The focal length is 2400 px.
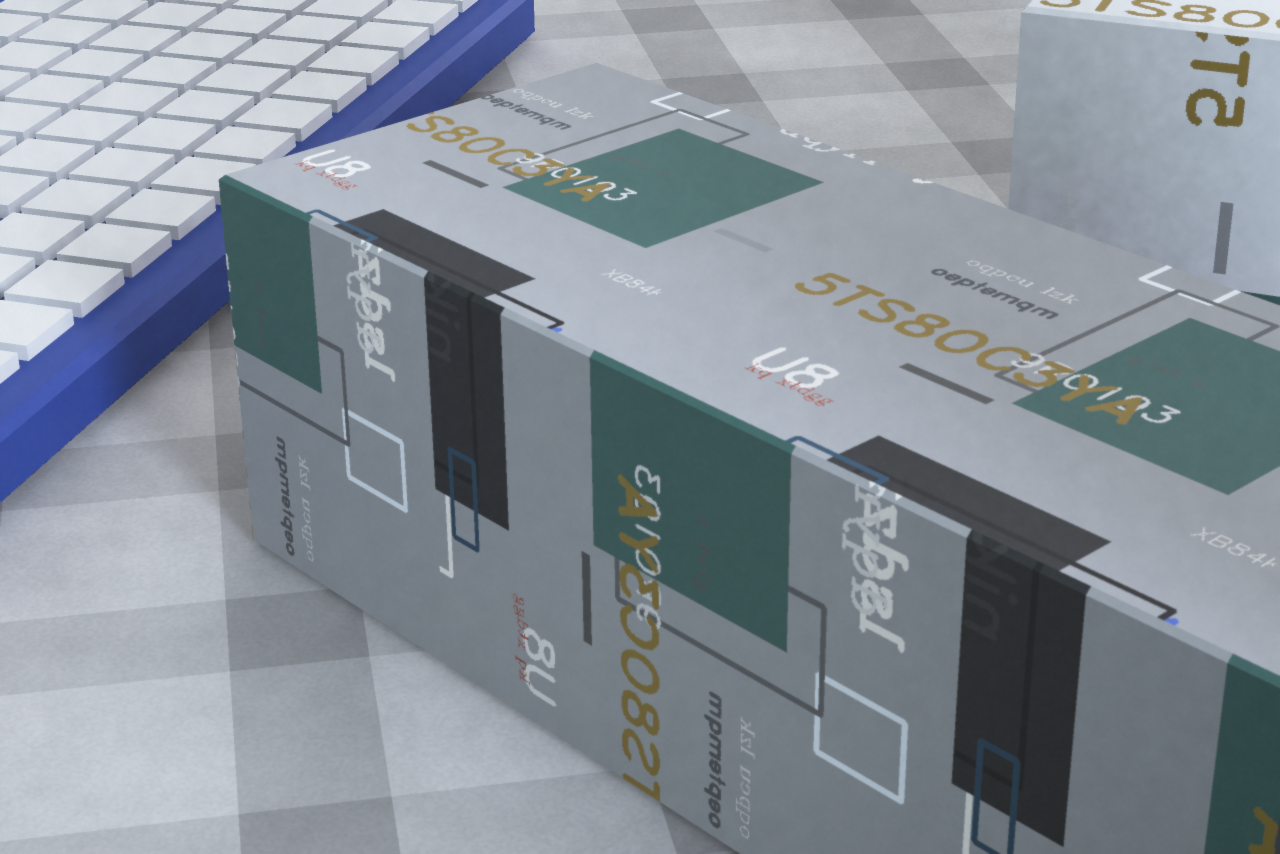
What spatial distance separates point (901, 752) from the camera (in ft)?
0.94

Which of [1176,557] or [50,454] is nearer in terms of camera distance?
[1176,557]

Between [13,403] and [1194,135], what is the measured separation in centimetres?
20.1

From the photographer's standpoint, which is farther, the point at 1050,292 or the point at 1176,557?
the point at 1050,292

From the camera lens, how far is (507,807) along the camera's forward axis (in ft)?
1.09

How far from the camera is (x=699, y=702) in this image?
1.037 feet

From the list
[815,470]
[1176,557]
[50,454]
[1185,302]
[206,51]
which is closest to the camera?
[1176,557]

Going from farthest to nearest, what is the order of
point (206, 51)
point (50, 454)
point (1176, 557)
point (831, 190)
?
1. point (206, 51)
2. point (50, 454)
3. point (831, 190)
4. point (1176, 557)

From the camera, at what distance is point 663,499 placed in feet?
1.01

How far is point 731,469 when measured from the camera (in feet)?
0.97

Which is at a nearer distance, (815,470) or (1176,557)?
(1176,557)

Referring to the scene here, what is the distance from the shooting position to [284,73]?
0.55 m

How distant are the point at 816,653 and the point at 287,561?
0.12 m

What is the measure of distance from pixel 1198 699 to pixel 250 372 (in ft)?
0.59

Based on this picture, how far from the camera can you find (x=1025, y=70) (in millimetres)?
374

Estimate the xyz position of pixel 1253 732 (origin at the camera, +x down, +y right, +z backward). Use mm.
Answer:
(31, 63, -245)

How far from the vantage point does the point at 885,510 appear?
0.907 ft

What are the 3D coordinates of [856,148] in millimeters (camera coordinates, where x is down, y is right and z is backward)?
(-64, 50, -554)

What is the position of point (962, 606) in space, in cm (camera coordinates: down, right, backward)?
(2.0, 3.6, -27.2)

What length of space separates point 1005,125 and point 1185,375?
274 mm

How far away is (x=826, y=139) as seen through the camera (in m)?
0.56

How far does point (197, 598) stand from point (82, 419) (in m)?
0.06

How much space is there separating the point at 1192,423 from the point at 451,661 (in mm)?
123
